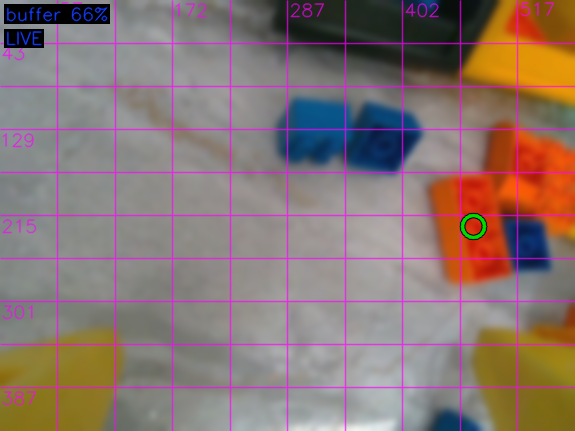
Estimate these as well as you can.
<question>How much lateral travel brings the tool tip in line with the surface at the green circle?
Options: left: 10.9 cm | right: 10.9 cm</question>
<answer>right: 10.9 cm</answer>
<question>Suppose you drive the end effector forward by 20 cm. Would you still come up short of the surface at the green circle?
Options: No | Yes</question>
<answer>No</answer>
